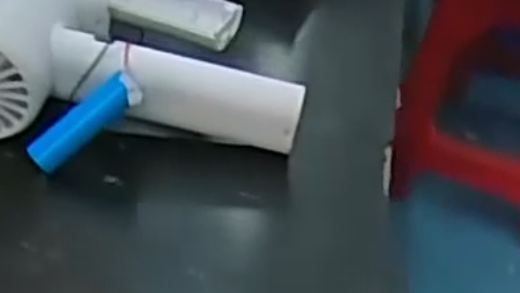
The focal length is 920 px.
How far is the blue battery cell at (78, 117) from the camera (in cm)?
36.5
